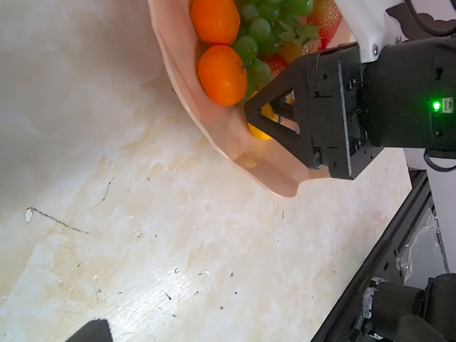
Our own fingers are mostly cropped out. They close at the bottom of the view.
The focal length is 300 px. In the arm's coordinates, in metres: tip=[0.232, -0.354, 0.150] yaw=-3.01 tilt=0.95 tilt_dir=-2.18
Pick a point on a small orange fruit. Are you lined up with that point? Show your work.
Small orange fruit: pixel (221, 65)
Where the gripper would land if lowered vertically: (103, 281)
Offset right in the picture ≈ 0.057 m
Offset up in the picture ≈ 0.141 m
Picture right, in the arm's axes = (cos(yaw), sin(yaw)) = (cos(-3.01), sin(-3.01)) = (-0.991, -0.131)
Picture up, in the arm's axes = (-sin(yaw), cos(yaw)) = (0.131, -0.991)
Move = offset right × picture right + offset up × picture up = 0.057 × (-0.991, -0.131) + 0.141 × (0.131, -0.991) = (-0.038, -0.147) m
Goal = tip + move = (0.232, -0.354) + (-0.038, -0.147) = (0.194, -0.501) m
Distance to move = √((-0.038)² + (-0.147)²) = 0.152 m
Lined up (within 0.02 m)? 0.152 ≥ 0.02, so no
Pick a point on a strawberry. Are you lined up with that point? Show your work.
Strawberry: pixel (326, 16)
Where the gripper would land if lowered vertically: (103, 281)
Offset right in the picture ≈ 0.154 m
Offset up in the picture ≈ 0.208 m
Picture right, in the arm's axes = (cos(yaw), sin(yaw)) = (cos(-3.01), sin(-3.01)) = (-0.991, -0.131)
Picture up, in the arm's axes = (-sin(yaw), cos(yaw)) = (0.131, -0.991)
Move = offset right × picture right + offset up × picture up = 0.154 × (-0.991, -0.131) + 0.208 × (0.131, -0.991) = (-0.125, -0.226) m
Goal = tip + move = (0.232, -0.354) + (-0.125, -0.226) = (0.107, -0.580) m
Distance to move = √((-0.125)² + (-0.226)²) = 0.258 m
Lined up (within 0.02 m)? 0.258 ≥ 0.02, so no
